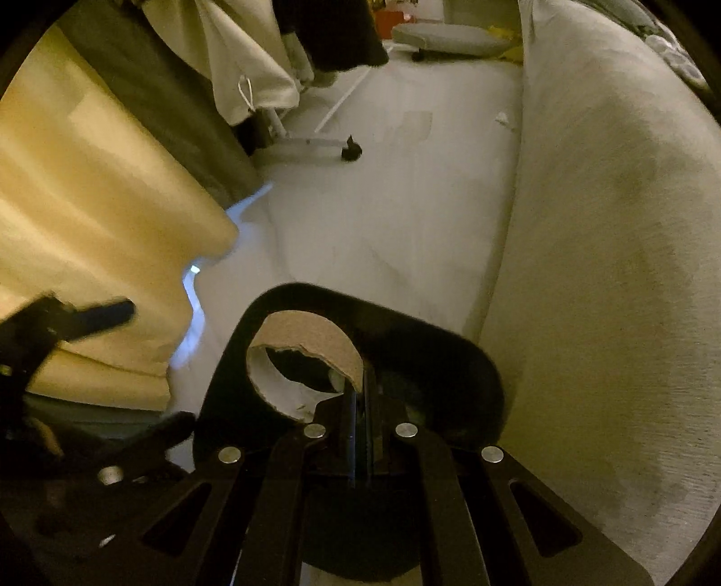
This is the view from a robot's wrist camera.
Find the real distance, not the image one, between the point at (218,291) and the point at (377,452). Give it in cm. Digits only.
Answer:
60.7
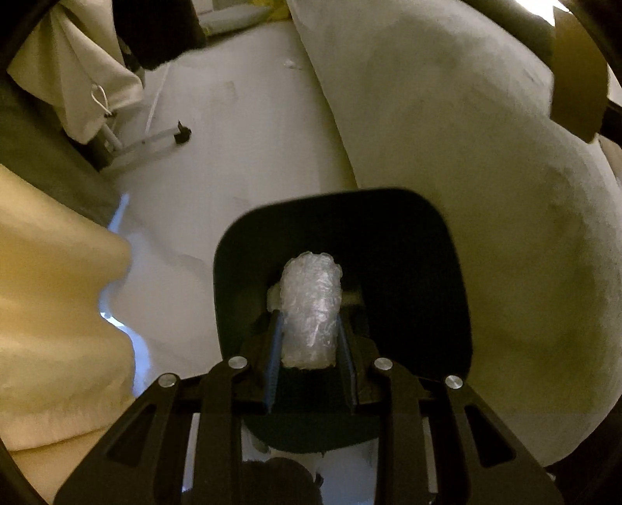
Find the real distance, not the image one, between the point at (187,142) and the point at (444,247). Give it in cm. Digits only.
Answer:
63.0
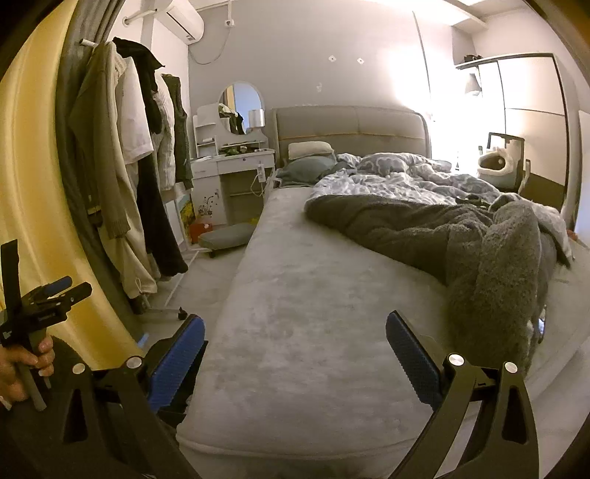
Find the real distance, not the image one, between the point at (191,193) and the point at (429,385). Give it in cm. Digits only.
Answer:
202.3
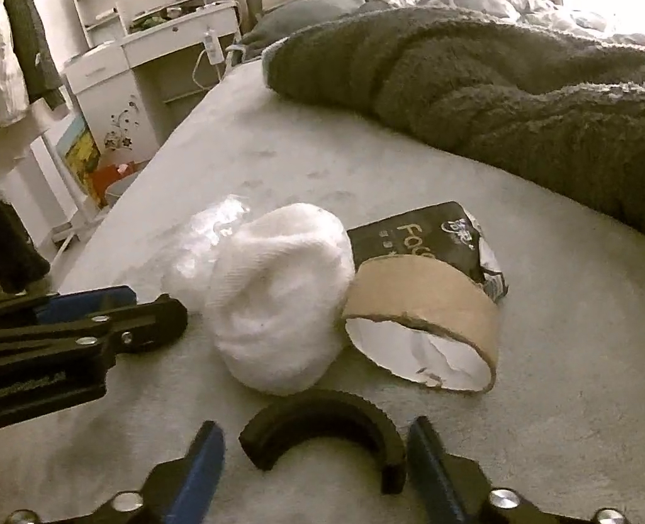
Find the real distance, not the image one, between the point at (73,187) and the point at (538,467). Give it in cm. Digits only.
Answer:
160.9
